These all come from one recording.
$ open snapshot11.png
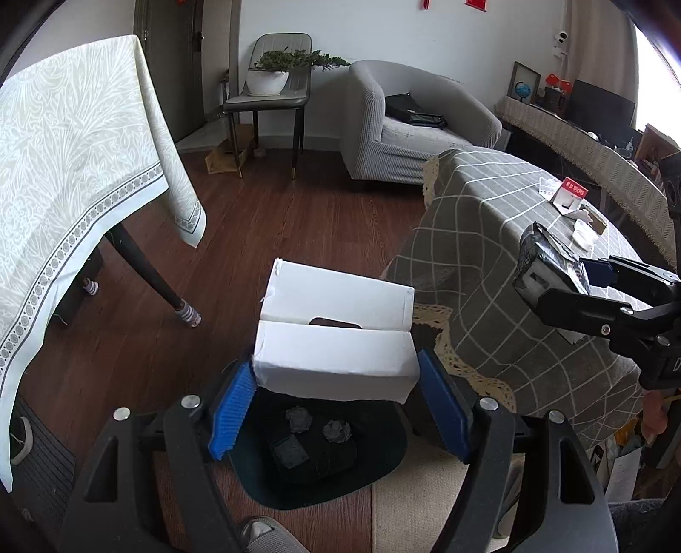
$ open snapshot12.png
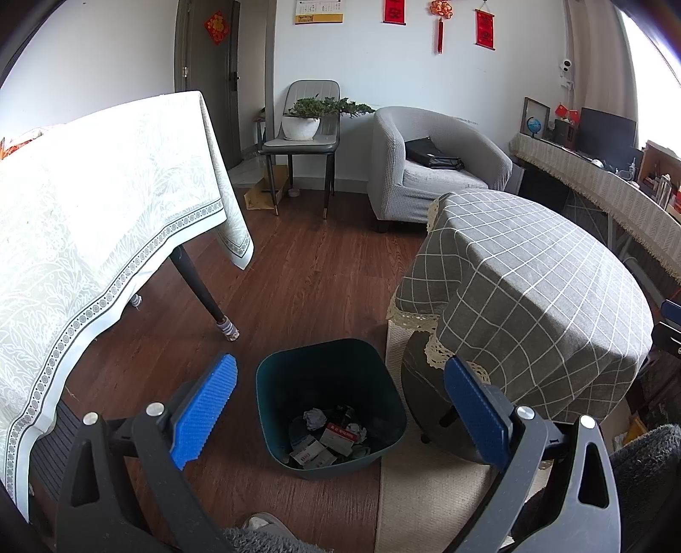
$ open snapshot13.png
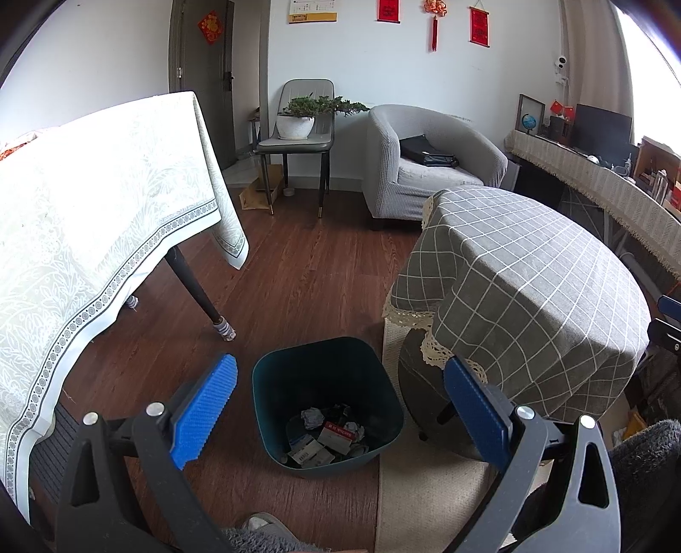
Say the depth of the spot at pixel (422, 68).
121.4 cm
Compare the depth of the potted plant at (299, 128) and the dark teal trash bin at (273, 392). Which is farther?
The potted plant
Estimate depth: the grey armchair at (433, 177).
111.5 cm
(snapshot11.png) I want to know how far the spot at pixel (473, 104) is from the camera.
95.8 cm
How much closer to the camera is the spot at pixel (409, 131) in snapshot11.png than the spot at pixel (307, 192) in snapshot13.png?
83.9 cm
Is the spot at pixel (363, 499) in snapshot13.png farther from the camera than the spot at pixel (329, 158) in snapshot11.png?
No
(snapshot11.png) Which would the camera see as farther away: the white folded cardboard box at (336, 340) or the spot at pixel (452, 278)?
The spot at pixel (452, 278)
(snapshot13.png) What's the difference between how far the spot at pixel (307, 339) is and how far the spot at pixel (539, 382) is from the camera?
59.6 cm
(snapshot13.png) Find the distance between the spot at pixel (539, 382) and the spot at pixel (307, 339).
68.9 cm
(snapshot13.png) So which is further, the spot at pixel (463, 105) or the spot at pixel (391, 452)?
The spot at pixel (463, 105)
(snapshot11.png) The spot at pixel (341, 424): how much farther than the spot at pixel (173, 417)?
45.0 cm
